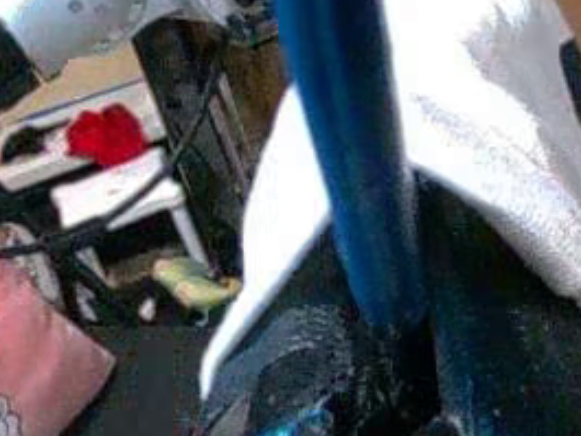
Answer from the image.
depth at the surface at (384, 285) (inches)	2.6
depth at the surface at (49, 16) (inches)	15.4
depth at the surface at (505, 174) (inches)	3.2
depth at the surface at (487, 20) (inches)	5.4
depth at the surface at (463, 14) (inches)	5.4
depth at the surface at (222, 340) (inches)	3.0
